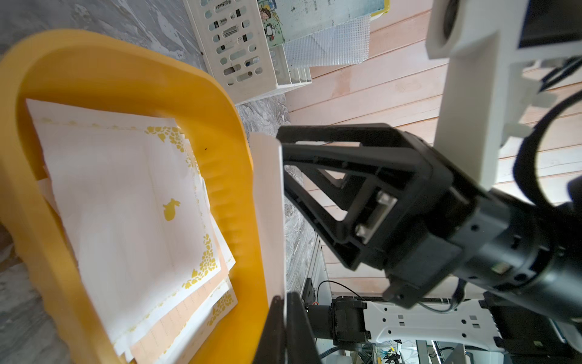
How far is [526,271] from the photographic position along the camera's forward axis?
0.358 ft

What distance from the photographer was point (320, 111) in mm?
608

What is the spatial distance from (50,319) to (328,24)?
35.2cm

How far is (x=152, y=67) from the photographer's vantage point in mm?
123

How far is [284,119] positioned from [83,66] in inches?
18.98

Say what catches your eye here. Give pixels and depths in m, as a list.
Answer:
- stationery paper [126,195]: 0.143 m

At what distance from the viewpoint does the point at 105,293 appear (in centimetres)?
12.4

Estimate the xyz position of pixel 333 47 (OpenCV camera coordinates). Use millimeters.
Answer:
(80, -217, 340)

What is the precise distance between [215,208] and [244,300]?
0.350ft

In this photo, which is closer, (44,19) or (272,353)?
(272,353)

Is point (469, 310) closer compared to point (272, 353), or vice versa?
point (272, 353)

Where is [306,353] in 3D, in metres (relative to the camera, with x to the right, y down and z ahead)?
(0.006, 0.047, 0.061)

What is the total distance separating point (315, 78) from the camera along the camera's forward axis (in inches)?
22.93

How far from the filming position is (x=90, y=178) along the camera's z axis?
0.411 ft

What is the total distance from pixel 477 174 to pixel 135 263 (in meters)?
0.211

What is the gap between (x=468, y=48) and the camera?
0.095m

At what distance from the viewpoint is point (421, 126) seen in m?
0.558

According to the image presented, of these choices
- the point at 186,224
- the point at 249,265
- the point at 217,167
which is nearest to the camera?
the point at 186,224
